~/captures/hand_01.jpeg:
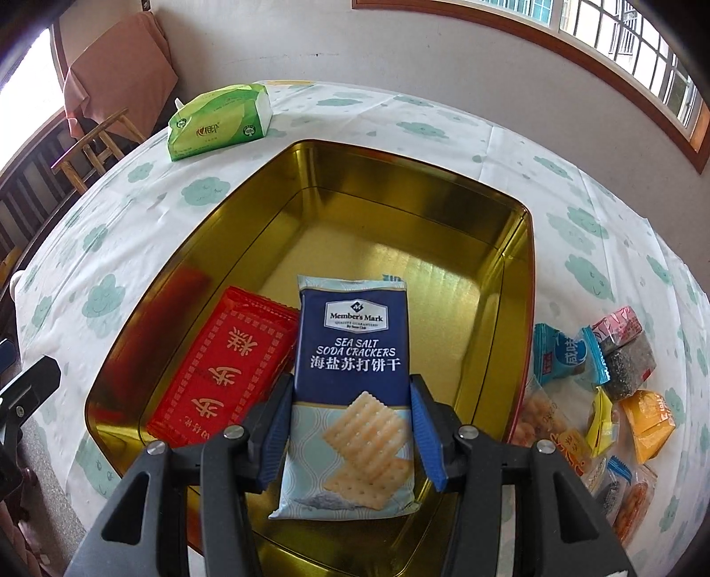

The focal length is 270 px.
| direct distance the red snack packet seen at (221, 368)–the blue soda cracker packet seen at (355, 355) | 7 cm |
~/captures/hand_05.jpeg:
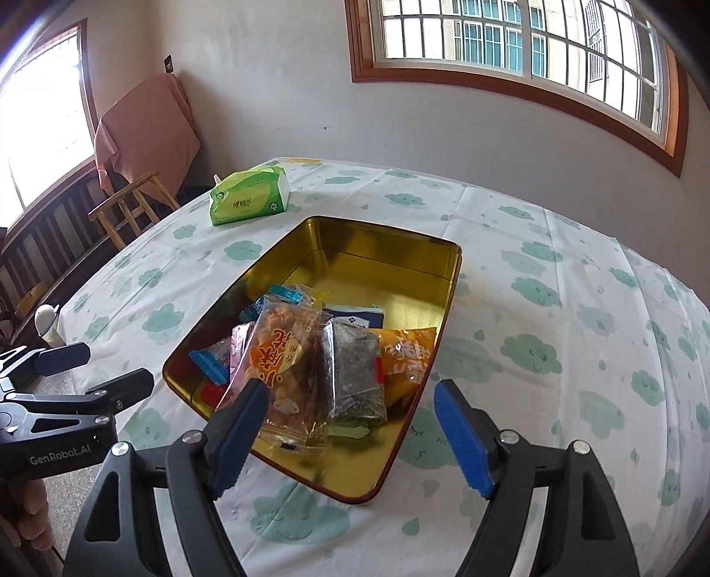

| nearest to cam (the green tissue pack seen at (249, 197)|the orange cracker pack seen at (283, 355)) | The orange cracker pack |
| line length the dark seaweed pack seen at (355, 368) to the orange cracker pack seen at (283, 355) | 4 cm |
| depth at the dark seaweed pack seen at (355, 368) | 16 cm |
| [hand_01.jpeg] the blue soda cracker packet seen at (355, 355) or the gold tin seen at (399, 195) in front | The blue soda cracker packet |
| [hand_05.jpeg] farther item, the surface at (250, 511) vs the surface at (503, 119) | The surface at (503, 119) |
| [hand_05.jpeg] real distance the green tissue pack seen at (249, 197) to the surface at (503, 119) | 100 cm |
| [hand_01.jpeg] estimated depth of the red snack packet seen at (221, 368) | 13 cm |
